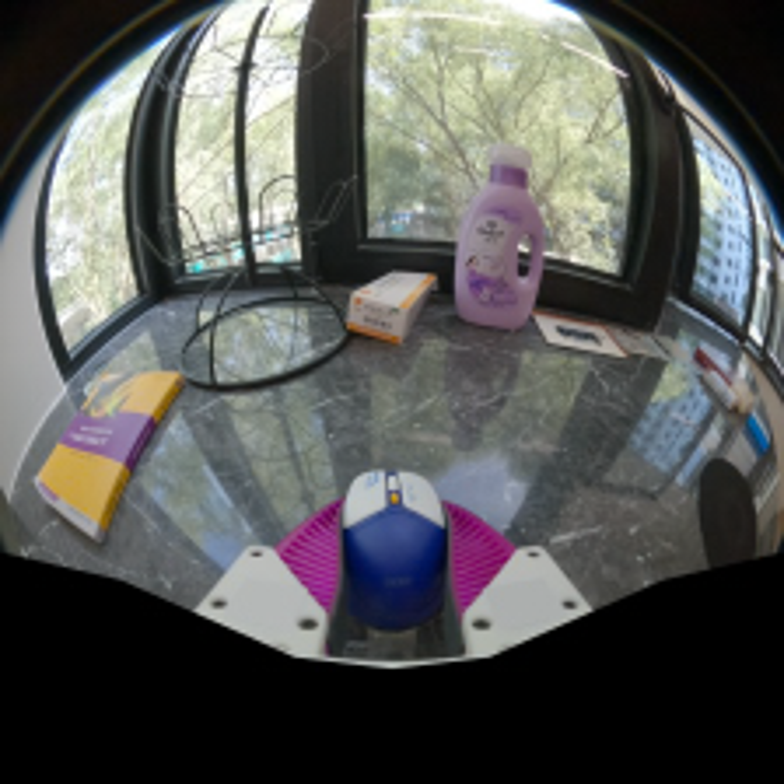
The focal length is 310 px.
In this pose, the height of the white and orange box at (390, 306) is 2.3 in.
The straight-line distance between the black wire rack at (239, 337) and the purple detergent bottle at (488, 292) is 14.3 in.
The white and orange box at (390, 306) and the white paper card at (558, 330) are 11.0 in apart.
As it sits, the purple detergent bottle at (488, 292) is 10.2 in tall.
